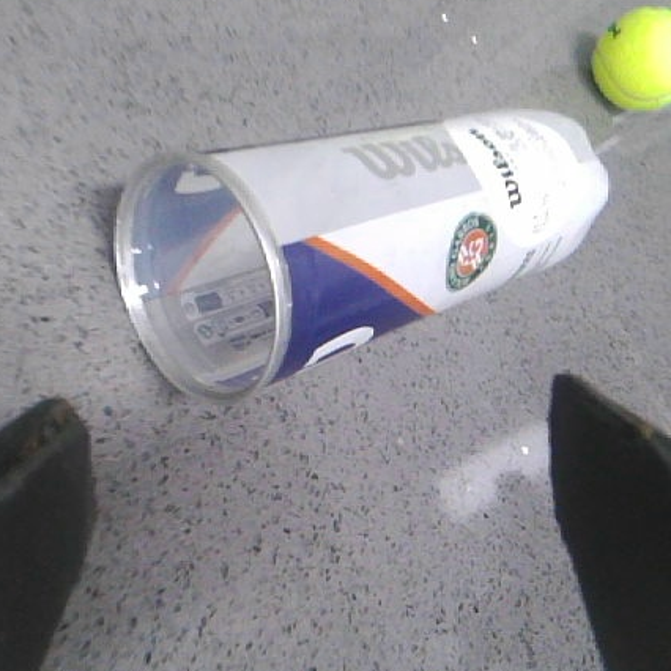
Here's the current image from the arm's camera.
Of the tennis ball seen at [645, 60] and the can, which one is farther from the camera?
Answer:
The tennis ball
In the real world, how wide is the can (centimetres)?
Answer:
6.6 centimeters
